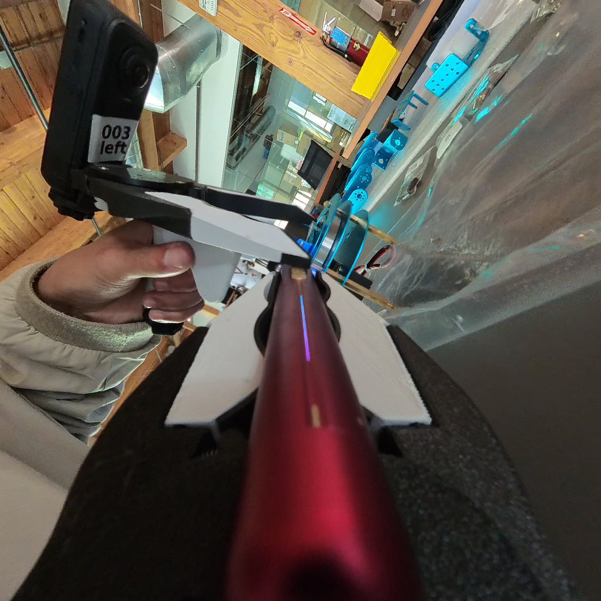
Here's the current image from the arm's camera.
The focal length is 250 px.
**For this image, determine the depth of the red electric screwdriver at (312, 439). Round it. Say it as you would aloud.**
Four centimetres

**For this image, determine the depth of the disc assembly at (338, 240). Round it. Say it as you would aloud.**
Eighteen centimetres

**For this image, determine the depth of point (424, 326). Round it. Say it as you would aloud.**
Fifteen centimetres

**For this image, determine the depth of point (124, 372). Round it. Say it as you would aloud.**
Twenty-six centimetres

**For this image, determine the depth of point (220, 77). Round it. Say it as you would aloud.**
Three hundred sixty-three centimetres

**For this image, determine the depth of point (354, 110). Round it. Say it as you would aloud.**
Two hundred twenty-one centimetres

